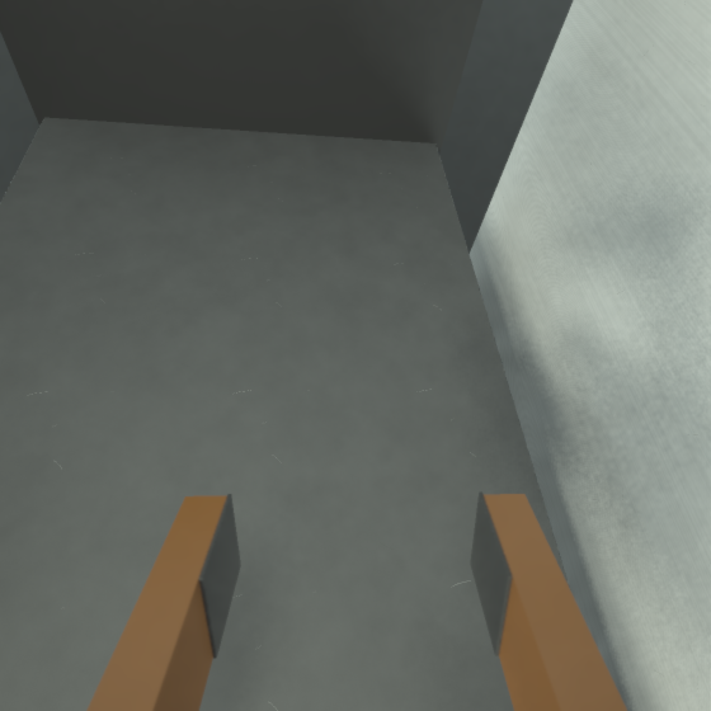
### How distant is the spot at pixel (347,678) from the spot at pixel (695,273), in millimeters?
Approximately 474 millimeters.

### Which would the camera see as farther away: the spot at pixel (659,219) or the spot at pixel (466,102)?
The spot at pixel (466,102).

### the depth at the spot at pixel (146,387), in millimeters?
Approximately 494 millimeters.

